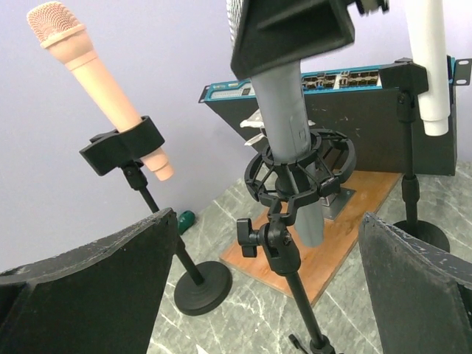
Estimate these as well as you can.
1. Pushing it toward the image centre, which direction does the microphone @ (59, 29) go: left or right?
right
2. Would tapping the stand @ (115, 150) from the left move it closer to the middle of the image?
yes
